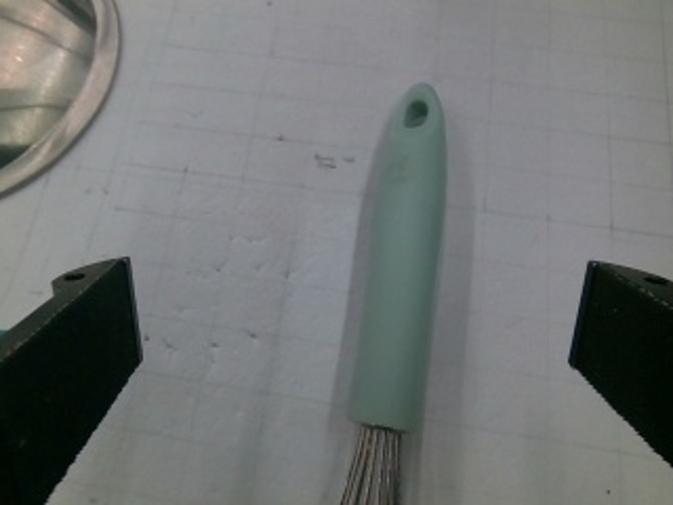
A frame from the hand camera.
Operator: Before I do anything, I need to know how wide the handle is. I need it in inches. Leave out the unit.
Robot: 0.9
